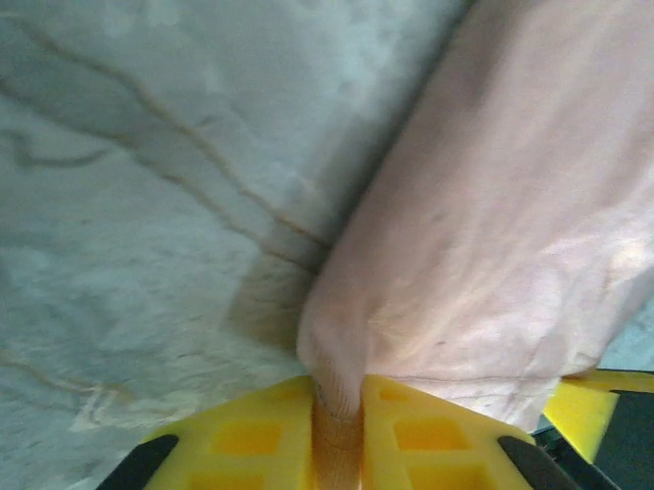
**Question:** Please determine how far apart the surface at [497, 59] and the surface at [18, 440] are. Measure in metres.
**Answer:** 0.093

**Question:** Tell me how far into the scene the surface at [205, 136] sits, measured from the camera. Measure in metres.
**Answer:** 0.047

**Question:** What's the depth of the surface at [365, 422] in this frame in metres?
**Answer:** 0.071

**Question:** How far is the surface at [413, 190] from where the picture was taken in metres?
**Answer:** 0.067

**Question:** depth of the surface at [497, 59]
Measure in metres.
**Answer:** 0.059

**Question:** Please estimate how far the surface at [205, 136] lies from the surface at [413, 190]. Measure in metres.
**Answer:** 0.035

**Question:** Determine whether the surface at [355, 150] is positioned at a distance of less than 0.084 m from the camera. Return a boolean.
**Answer:** True

